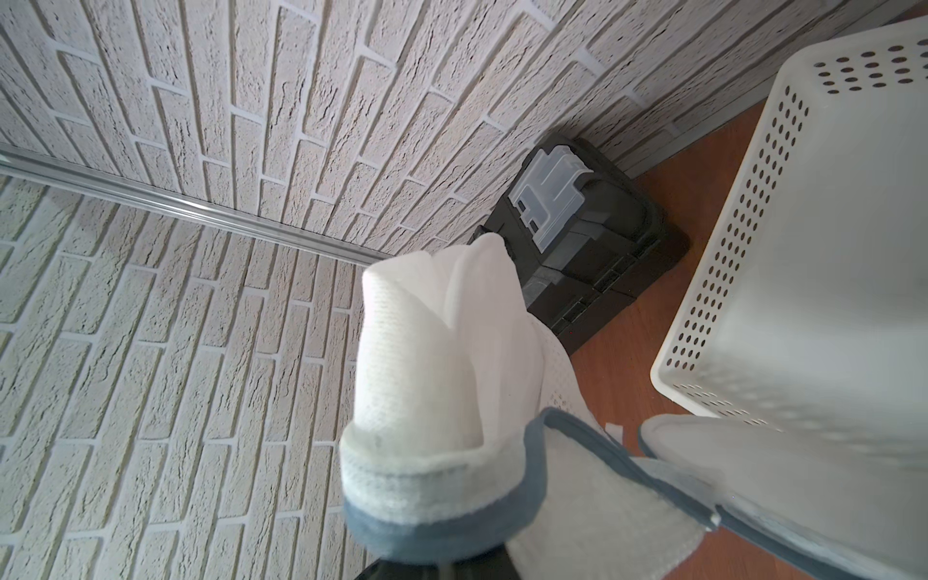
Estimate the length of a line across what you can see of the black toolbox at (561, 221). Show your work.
Physical size ≈ 24.0 cm
Edge pixels: (519, 173), (632, 302)
Apparent size = sqrt((632 - 519)^2 + (302 - 173)^2) = 171 px
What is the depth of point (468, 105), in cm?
47.2
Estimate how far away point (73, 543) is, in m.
0.48
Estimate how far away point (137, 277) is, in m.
0.62
